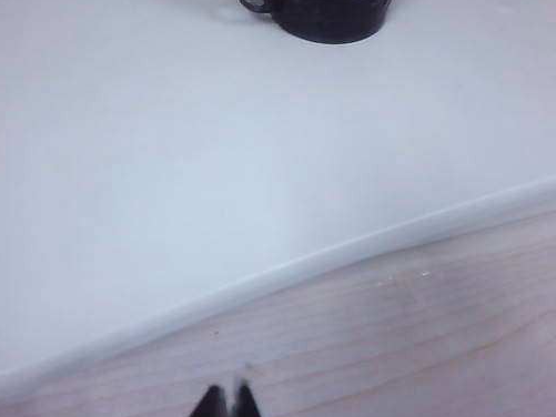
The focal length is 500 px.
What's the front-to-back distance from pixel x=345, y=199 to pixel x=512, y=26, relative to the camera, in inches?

roughly 3 inches

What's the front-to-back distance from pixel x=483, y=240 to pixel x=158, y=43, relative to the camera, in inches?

roughly 3 inches

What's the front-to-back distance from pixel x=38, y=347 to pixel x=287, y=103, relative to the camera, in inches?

roughly 3 inches

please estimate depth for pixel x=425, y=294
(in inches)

roughly 8 inches

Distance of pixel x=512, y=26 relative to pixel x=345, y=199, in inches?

roughly 7 inches

